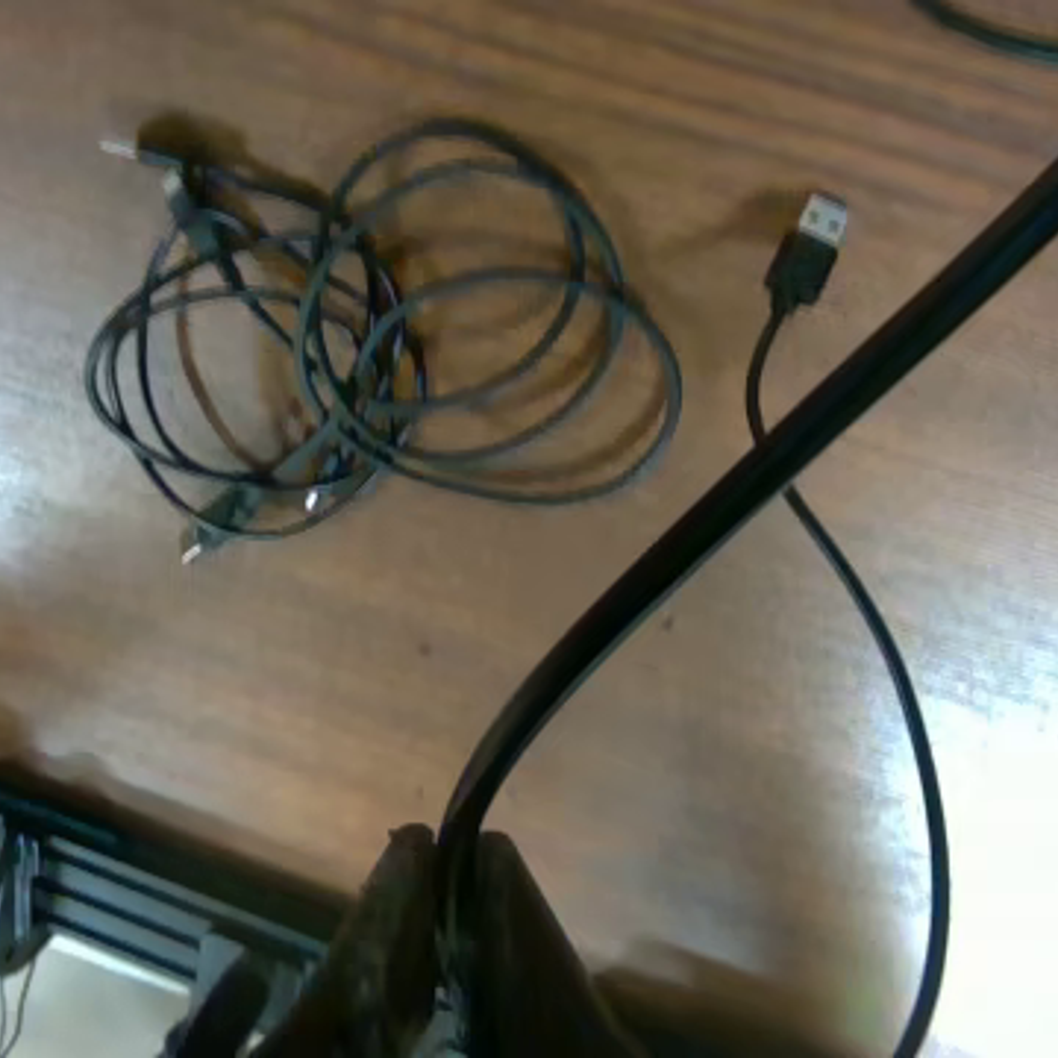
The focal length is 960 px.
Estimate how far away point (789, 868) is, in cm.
34.1
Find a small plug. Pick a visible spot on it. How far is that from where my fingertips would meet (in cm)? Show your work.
Where the fingertips would meet: pixel (459, 878), depth ≈ 9.5 cm
Small plug: pixel (812, 245), depth ≈ 25.7 cm
Forward = object depth − fingertip depth = 25.7 − 9.5 = 16.2 cm
Right of the fingertips ≈ 9.5 cm
Down from the fingertips ≈ -11.1 cm
Distance = √(forward² + right² + down²) = √(16.2² + 9.5² + (-11.1)²) = 21.8 cm
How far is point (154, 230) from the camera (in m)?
0.315
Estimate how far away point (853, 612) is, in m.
0.299
